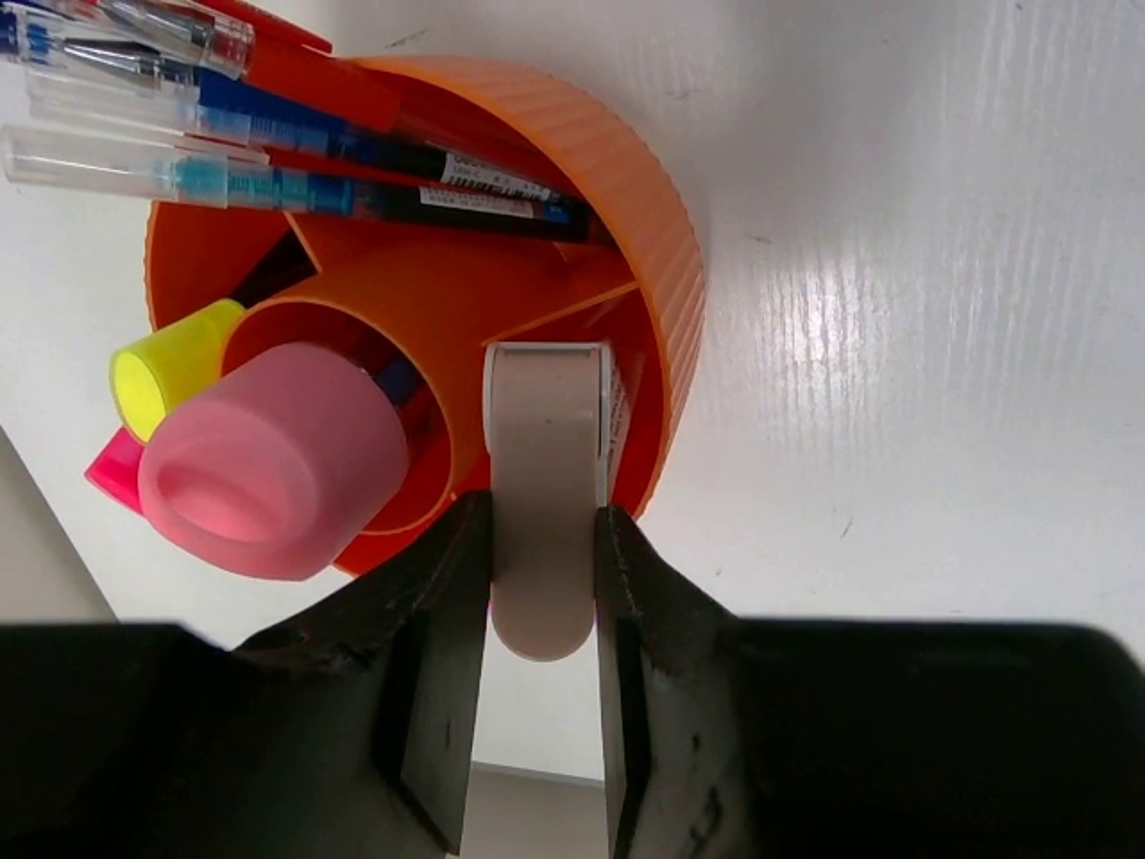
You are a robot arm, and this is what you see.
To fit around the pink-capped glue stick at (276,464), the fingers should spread 4.7 centimeters.
